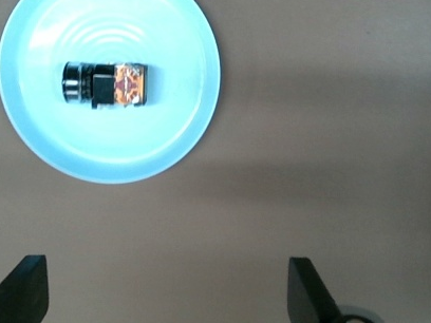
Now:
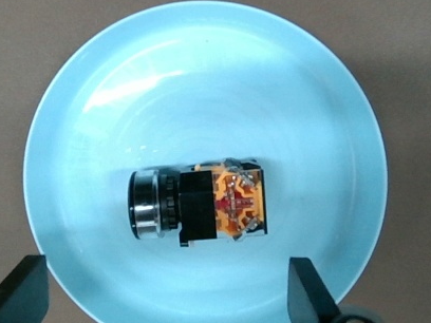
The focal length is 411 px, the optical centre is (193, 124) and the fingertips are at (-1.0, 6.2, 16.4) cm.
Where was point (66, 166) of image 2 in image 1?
[26, 56]
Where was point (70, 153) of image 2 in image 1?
[30, 48]
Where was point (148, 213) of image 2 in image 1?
[74, 86]
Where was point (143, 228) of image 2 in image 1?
[70, 95]
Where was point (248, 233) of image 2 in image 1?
[134, 104]
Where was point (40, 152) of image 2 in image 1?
[10, 45]
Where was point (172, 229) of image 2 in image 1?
[88, 98]
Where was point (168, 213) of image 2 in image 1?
[86, 87]
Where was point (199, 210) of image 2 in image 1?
[105, 86]
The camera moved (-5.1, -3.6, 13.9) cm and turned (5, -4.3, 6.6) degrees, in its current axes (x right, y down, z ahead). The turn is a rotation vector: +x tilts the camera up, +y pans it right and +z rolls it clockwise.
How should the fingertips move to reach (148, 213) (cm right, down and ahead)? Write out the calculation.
Same point in image 1: (74, 86)
Lens distortion: small
Without the rotation = (74, 86) rotated by (-5, 4.3, -6.6) degrees = (106, 134)
Shift in y = 134 - 213 = -79 px
Pixels from centre = 134 - 124 = 10 px
Depth = (focal length · move down - pixels from centre · move ahead) / shift = (411 · (-3.6) - 10 · 13.9) / (-79) = (-1479.6 - 139) / (-79) = -1618.6 / (-79) = 20.5 cm
Right of the camera = (x - centre x) · depth / focal length = (148 - 193) · 20.5 / 411 = -2.2 cm
Down from the camera = (y - centre y) · depth / focal length = (213 - 124) · 20.5 / 411 = 4.4 cm
From the fingertips = (right, down, depth) - fingertips = (-2.2, 4.4, 20.5) - (-1.0, 6.2, 16.4) = (-1.2, -1.8, 4.1) cm
Between the fingers? no
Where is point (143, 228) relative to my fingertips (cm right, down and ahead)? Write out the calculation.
Same point in image 1: (70, 95)
Lens distortion: small
Without the rotation = (70, 95) rotated by (-5, 4.3, -6.6) degrees = (103, 143)
Shift in y = 143 - 228 = -85 px
Pixels from centre = 143 - 124 = 19 px
Depth = (focal length · move down - pixels from centre · move ahead) / shift = (411 · (-3.6) - 19 · 13.9) / (-85) = (-1479.6 - 264.1) / (-85) = -1743.7 / (-85) = 20.5 cm
Right of the camera = (x - centre x) · depth / focal length = (143 - 193) · 20.5 / 411 = -2.5 cm
Down from the camera = (y - centre y) · depth / focal length = (228 - 124) · 20.5 / 411 = 5.2 cm
From the fingertips = (right, down, depth) - fingertips = (-2.5, 5.2, 20.5) - (-1.0, 6.2, 16.4) = (-1.5, -1.0, 4.1) cm
Between the fingers? no
